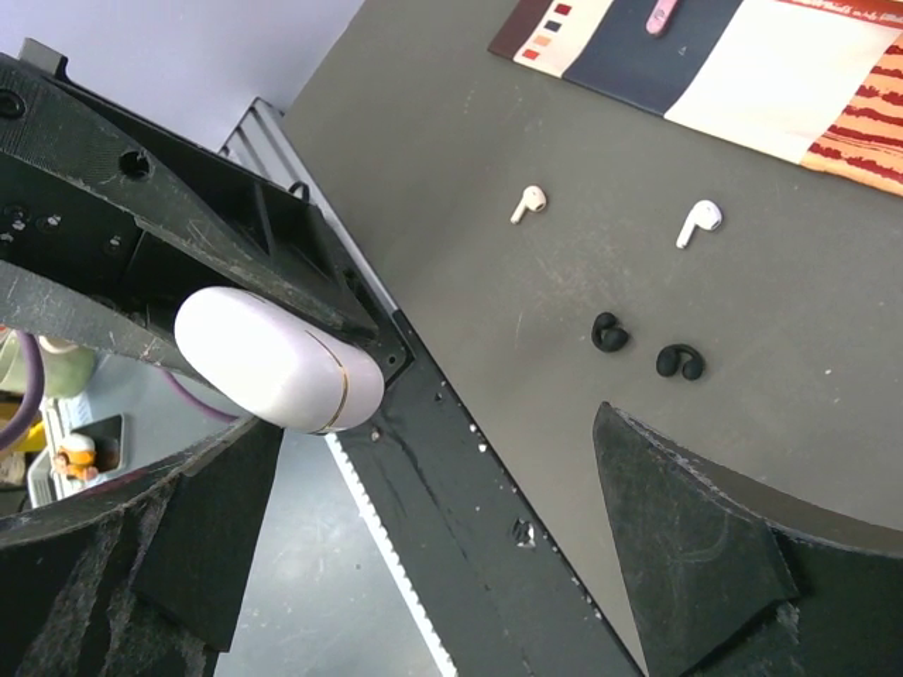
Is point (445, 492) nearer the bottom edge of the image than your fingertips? Yes.
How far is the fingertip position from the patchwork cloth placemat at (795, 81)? Roughly 12.8 in.
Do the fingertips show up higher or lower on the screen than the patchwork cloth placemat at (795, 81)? Lower.
